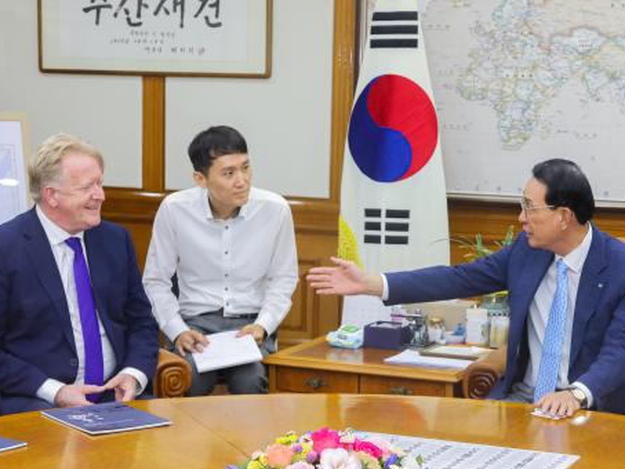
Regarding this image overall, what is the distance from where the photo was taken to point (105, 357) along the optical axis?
11.3 ft

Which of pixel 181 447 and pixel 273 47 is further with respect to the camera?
pixel 273 47

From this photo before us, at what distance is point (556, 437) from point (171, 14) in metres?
3.73

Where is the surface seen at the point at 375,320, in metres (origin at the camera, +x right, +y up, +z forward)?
(0.26, -0.36, 4.69)

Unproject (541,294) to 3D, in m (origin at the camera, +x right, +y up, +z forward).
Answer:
(0.69, -0.18, 3.41)

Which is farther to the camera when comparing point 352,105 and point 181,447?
point 352,105

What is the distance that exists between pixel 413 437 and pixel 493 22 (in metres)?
3.05

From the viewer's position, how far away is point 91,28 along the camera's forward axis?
228 inches

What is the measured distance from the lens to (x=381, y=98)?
4.92 meters

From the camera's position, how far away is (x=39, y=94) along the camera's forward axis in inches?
233

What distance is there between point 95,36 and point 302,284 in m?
1.66

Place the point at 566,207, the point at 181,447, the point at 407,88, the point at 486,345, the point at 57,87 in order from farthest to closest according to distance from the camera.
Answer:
the point at 57,87 → the point at 407,88 → the point at 486,345 → the point at 566,207 → the point at 181,447

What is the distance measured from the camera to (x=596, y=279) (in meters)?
3.26

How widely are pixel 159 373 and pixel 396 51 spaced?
204 centimetres

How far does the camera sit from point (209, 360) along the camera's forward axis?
12.8 feet

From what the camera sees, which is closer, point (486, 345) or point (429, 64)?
point (486, 345)

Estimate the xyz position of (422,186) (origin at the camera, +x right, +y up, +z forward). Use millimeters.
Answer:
(479, 206, 4918)

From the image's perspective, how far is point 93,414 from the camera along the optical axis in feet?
8.60

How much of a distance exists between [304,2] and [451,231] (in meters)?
1.32

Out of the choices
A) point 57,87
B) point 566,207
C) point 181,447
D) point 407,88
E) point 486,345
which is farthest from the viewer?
point 57,87

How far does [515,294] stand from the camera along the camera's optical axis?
11.2 feet

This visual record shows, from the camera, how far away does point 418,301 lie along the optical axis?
358 cm

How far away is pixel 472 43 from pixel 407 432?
2.99 meters
